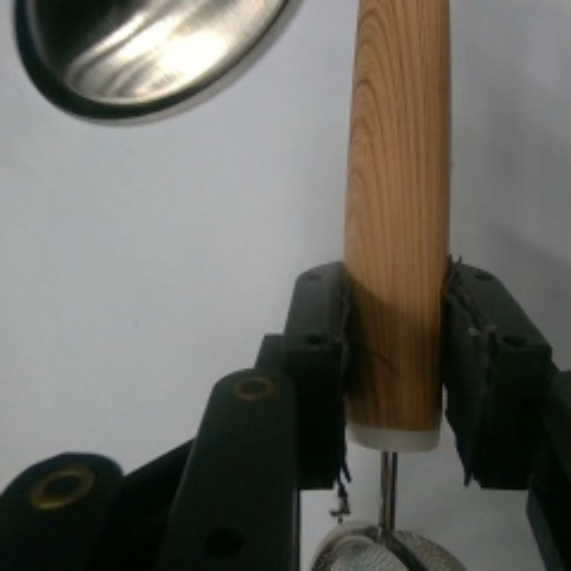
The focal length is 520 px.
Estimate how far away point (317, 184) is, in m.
0.17
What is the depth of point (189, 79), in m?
0.19
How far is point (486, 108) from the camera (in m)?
0.16
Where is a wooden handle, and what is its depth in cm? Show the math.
Pixel: (400, 120)
Edges: (346, 226), (448, 226)
Span in pixels = 448 - 346 = 102 px
Physical span ≈ 1.9 cm
Distance from the camera = focal length × physical span / span in pixels = 520 × 1.9 / 102 = 9.7 cm
